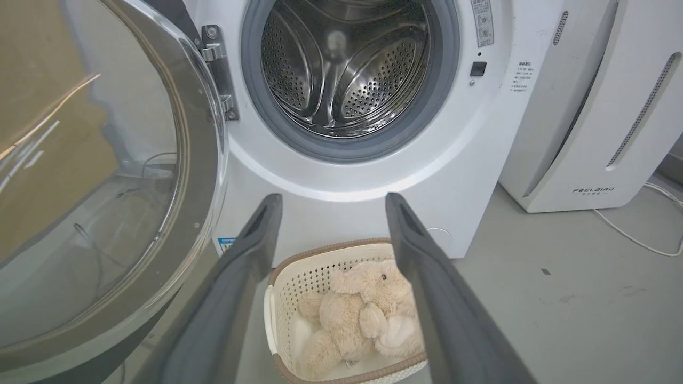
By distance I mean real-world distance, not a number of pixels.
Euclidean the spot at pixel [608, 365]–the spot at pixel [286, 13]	105.5 centimetres
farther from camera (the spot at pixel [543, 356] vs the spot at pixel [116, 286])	the spot at pixel [543, 356]
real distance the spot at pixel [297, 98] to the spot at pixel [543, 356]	86.5 centimetres
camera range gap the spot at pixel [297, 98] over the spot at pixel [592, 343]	28.7 centimetres
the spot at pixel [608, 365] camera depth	46.9 centimetres
